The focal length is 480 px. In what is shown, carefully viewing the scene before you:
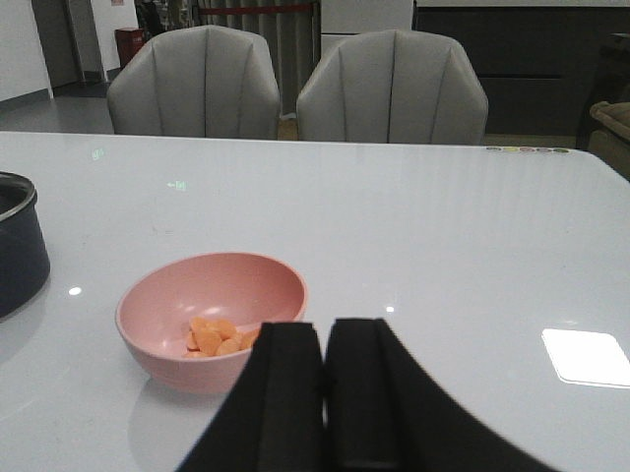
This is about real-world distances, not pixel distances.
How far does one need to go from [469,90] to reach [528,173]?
0.493 metres

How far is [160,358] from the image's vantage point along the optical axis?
0.298 m

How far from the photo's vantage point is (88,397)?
34.3 centimetres

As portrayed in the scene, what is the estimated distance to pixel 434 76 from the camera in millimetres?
1243

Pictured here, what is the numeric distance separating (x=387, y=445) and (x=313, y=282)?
40.2cm

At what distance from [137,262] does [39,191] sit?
0.288m

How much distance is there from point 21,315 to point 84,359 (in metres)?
0.098

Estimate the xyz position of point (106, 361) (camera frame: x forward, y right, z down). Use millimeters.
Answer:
(376, -158, 106)

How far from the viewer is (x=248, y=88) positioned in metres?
1.319

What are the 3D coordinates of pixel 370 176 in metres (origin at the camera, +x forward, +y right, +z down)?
(0.743, 0.090, -0.074)

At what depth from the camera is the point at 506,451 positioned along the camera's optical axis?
0.068 m

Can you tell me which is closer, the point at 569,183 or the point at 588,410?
the point at 588,410

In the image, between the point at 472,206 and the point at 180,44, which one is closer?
the point at 472,206

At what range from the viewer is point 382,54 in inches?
50.86

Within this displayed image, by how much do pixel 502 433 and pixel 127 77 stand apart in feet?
4.251

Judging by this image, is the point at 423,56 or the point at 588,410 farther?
the point at 423,56

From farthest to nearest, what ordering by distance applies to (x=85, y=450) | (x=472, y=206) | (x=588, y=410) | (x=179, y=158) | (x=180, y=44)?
(x=180, y=44), (x=179, y=158), (x=472, y=206), (x=588, y=410), (x=85, y=450)

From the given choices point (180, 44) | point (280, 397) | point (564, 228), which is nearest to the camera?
point (280, 397)

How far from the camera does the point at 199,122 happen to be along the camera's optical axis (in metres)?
1.423

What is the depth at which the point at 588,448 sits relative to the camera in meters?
0.303

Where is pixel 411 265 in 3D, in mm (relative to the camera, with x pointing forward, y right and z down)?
(503, 104, 43)

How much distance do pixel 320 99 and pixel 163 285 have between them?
936 mm

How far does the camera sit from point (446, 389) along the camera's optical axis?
348mm
